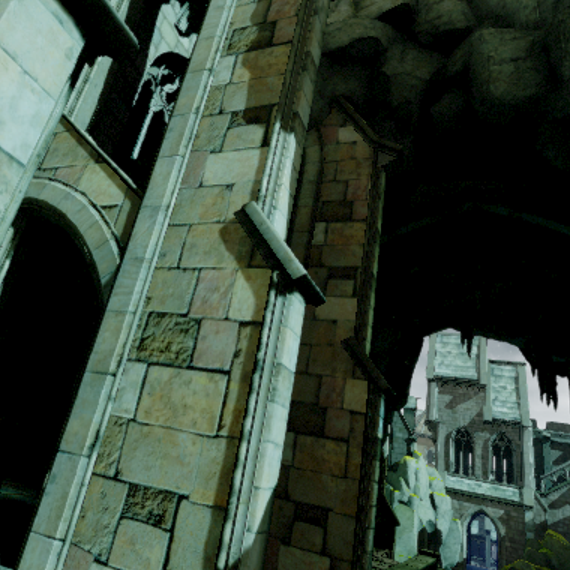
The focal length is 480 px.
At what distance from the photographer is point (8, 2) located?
7.03 feet

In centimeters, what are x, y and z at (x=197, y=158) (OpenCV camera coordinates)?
(-137, -198, 717)

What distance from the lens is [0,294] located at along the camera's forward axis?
318 inches

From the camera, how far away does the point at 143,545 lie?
16.9ft

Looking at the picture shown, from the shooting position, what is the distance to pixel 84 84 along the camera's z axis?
960 cm

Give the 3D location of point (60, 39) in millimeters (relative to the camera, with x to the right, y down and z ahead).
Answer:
(-1234, -1351, 2425)

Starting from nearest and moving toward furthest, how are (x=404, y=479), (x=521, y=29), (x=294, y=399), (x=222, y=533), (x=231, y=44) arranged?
(x=222, y=533)
(x=231, y=44)
(x=294, y=399)
(x=521, y=29)
(x=404, y=479)

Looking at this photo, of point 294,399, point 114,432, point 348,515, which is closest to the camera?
point 114,432

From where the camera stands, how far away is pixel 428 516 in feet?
136

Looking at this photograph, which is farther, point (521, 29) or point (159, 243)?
point (521, 29)

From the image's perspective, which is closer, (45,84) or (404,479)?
(45,84)

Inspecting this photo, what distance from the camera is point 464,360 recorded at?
51182mm

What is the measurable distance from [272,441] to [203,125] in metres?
4.87

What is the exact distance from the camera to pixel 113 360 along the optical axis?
6.10 m

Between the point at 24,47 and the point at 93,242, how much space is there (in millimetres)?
5299

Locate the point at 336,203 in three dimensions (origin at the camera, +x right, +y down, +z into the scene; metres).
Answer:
(1.35, -2.27, 13.01)

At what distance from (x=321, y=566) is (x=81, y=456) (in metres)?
6.16

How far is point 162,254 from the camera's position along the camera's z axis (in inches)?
261

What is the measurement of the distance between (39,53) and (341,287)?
398 inches

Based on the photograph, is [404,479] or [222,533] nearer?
[222,533]

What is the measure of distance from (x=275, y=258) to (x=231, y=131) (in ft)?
8.18

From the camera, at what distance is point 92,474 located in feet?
18.5

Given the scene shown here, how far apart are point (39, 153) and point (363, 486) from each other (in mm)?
9434
